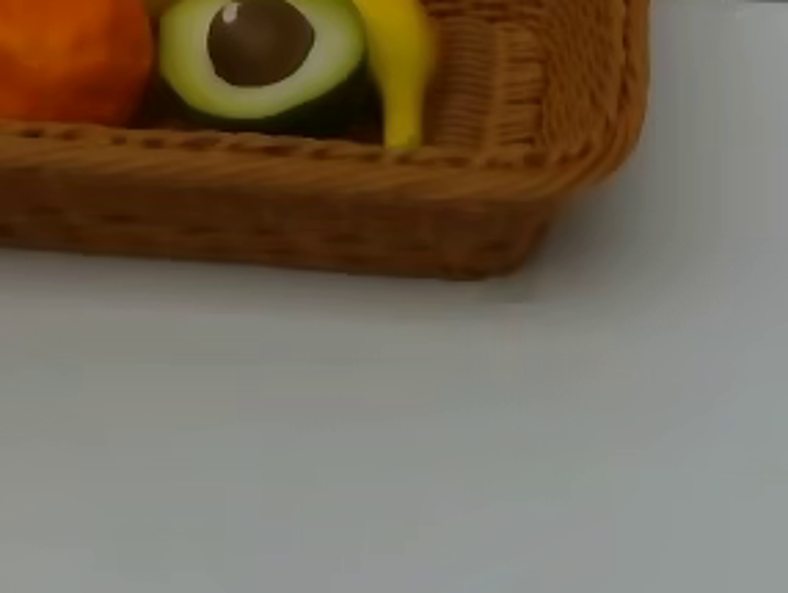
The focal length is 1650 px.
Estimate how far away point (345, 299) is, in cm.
55.8
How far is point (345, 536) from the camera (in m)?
0.486
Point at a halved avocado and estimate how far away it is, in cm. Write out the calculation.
Location: (265, 51)
Edges: (158, 56), (365, 56)
Size in pixels = 365 − 158 = 207 px
Physical size ≈ 7.3 cm
Depth = focal length × physical size / size in pixels = 1650 × 7.3 / 207 = 58.2 cm
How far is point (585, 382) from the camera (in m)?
0.531
